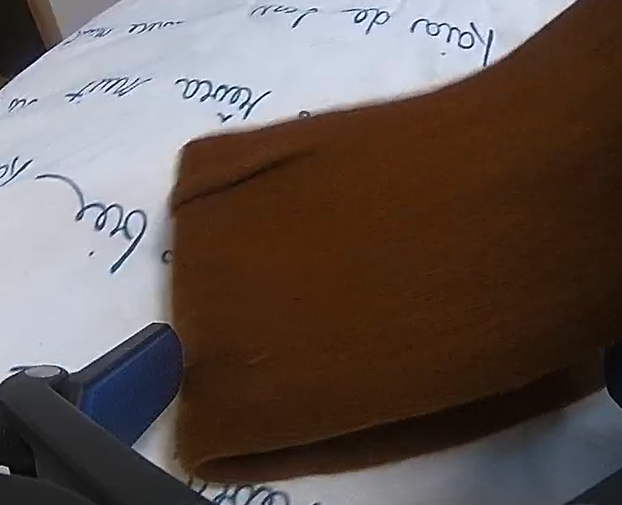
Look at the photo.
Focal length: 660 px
Could you work out the distance between the point at <42, 72> and the point at <96, 248>? [millimetres] Answer in JSON.
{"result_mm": 154}
Check the photo: how much farther is the point at <300, 8> than the point at <370, 454>? [millimetres] Answer in JSON.
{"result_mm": 128}
I want to know how far the point at <258, 94> is from the camera. [millimetres] Answer in JSON.
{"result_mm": 252}
Report the point-to-point distance between the point at <258, 94> and the point at <172, 73>. [millimetres] Answer in JSON.
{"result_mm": 45}
dist the point at <370, 454> to the point at <72, 135>? [millimetres] Answer in JSON.
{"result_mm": 173}
Work out which of the point at <172, 73> and the point at <42, 72> is closer to the camera. Answer in JSON.
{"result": "point at <172, 73>"}
Let me know the depth of the point at <72, 135>. [millimetres] Answer in JSON.
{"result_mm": 252}
